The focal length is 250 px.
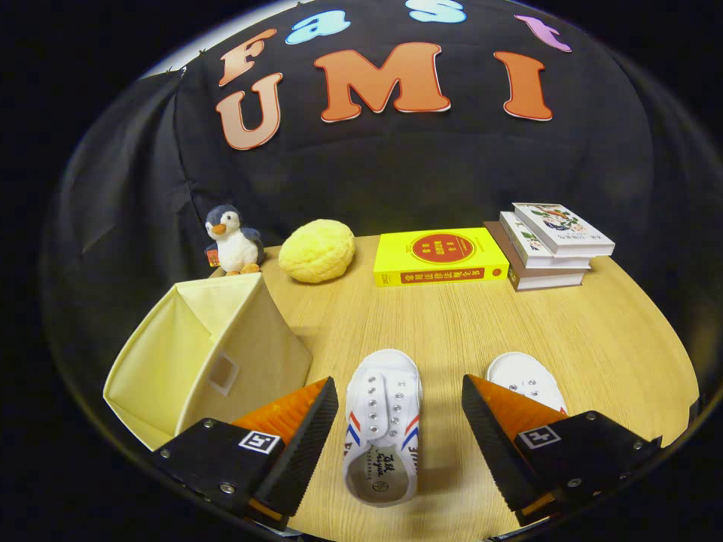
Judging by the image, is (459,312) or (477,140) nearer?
(459,312)

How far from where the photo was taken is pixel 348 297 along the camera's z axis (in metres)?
0.463

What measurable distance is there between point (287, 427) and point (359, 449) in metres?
0.140

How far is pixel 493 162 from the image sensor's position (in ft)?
1.830

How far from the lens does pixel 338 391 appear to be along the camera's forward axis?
286 mm

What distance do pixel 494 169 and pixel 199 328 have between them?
81.0 centimetres

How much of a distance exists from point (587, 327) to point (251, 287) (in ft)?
1.528

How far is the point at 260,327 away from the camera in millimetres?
254

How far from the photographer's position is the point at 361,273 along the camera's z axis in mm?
530

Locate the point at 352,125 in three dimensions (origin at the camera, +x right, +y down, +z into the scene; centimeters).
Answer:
(-4.2, -47.5, 59.0)

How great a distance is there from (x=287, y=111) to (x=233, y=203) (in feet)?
1.449

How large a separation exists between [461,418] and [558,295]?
29.8cm

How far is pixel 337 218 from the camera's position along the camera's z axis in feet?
2.581

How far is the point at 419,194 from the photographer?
2.214ft

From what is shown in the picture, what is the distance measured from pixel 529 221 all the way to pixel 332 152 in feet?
1.888

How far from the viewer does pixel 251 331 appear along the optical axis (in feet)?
0.773

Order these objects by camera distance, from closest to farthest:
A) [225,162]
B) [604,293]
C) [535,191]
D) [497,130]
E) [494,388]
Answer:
[494,388]
[604,293]
[497,130]
[535,191]
[225,162]

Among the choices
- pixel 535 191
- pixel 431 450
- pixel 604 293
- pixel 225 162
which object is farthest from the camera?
pixel 225 162

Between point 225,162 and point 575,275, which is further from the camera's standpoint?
point 225,162

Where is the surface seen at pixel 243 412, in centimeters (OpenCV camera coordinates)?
(-12.5, 15.7, 18.6)

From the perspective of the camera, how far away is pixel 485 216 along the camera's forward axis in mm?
658

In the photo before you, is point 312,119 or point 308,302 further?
point 312,119

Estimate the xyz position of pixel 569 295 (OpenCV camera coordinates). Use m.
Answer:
(0.361, 0.046, 0.318)
